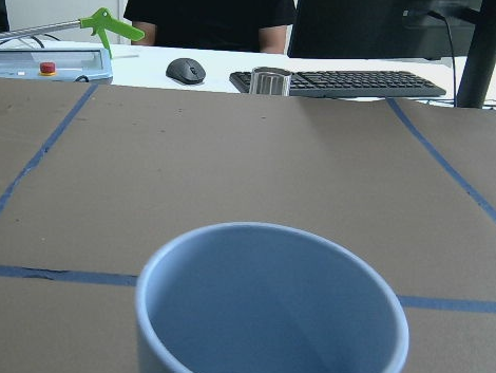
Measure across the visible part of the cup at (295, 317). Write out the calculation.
Real size ≈ 7.8 cm
Opposite edges: (136, 317), (405, 317)
Size in the image = 405 − 136 = 269 px
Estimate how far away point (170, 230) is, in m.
0.359
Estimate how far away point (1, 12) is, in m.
1.712
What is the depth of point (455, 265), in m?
0.338
